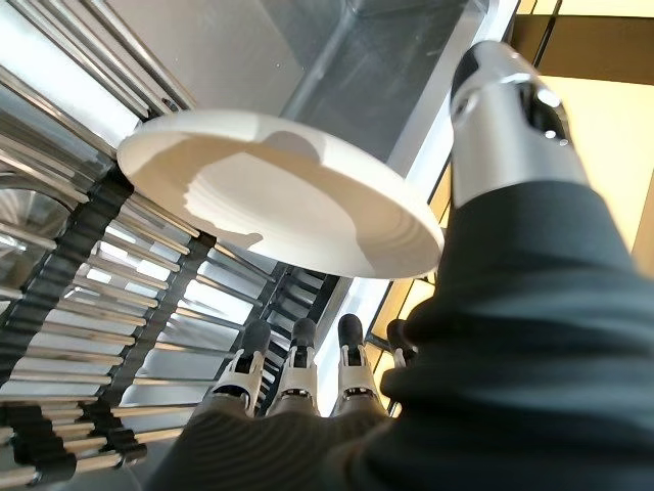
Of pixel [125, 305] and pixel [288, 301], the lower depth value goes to pixel [125, 305].
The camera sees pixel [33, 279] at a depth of 7.5 inches.
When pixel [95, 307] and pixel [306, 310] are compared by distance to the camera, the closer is pixel [95, 307].
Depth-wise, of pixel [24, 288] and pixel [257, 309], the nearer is pixel [24, 288].
